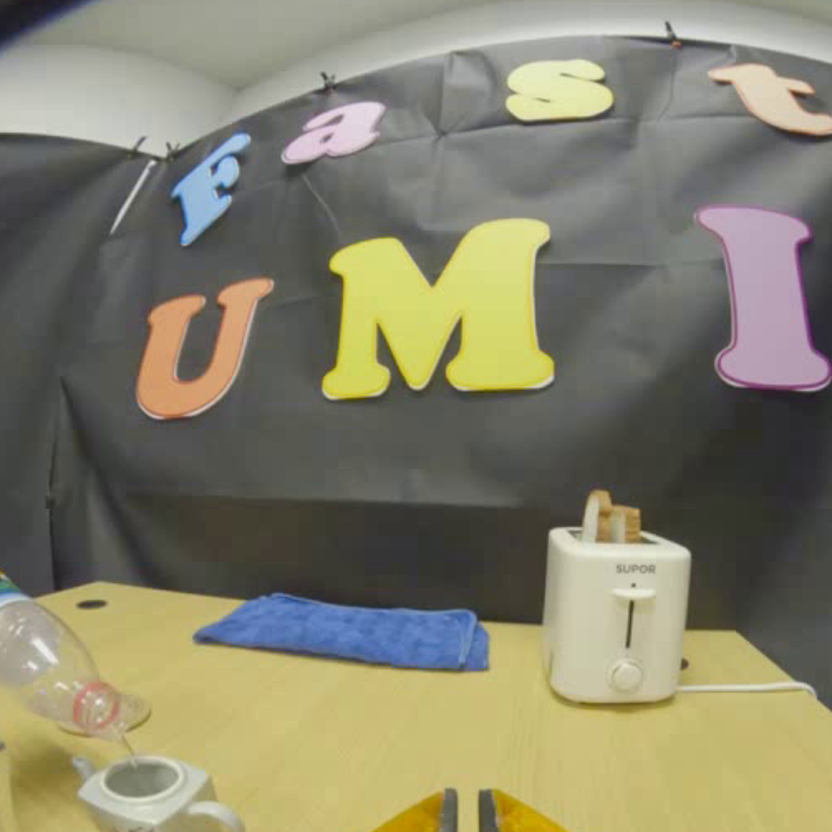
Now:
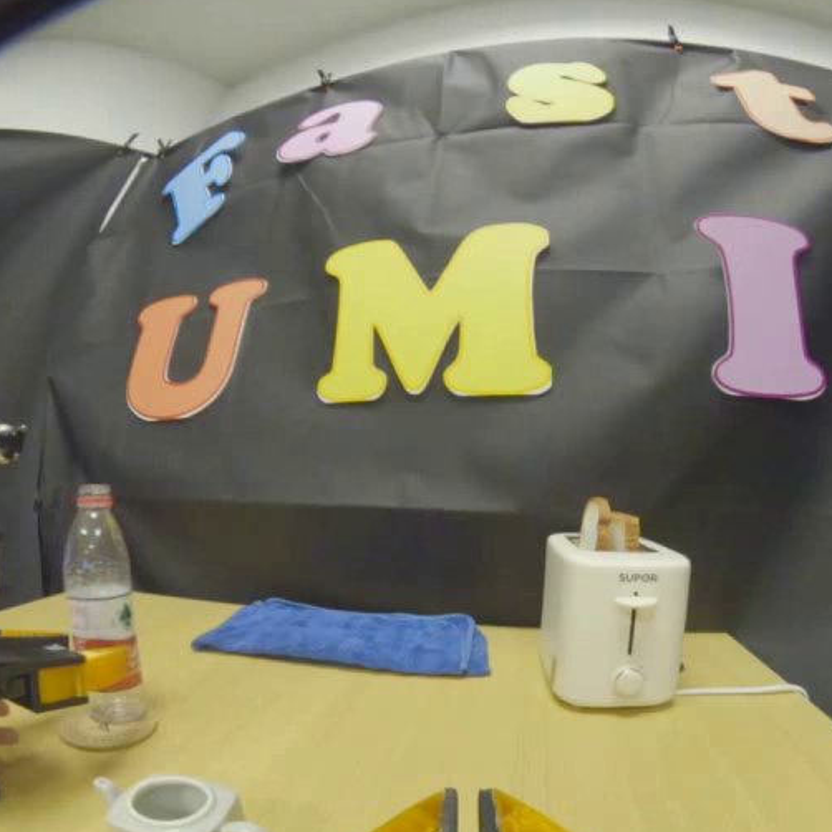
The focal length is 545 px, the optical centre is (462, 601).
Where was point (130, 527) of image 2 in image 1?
[140, 524]
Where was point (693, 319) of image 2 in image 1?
[696, 311]
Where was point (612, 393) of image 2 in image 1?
[615, 386]
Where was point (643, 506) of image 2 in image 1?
[645, 499]
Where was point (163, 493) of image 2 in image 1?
[172, 489]
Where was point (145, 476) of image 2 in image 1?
[154, 473]
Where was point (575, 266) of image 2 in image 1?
[577, 259]
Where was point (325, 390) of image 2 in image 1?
[330, 386]
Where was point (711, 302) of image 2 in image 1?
[714, 294]
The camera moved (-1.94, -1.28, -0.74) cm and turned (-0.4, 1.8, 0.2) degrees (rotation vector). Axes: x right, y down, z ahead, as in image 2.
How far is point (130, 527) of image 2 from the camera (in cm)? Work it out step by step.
Match in image 1: (140, 524)
Lens distortion: too large to triangulate
Estimated depth ~ 98.6 cm
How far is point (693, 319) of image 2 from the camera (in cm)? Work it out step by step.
Match in image 1: (696, 311)
Lens distortion: too large to triangulate
Estimated depth ~ 58.4 cm
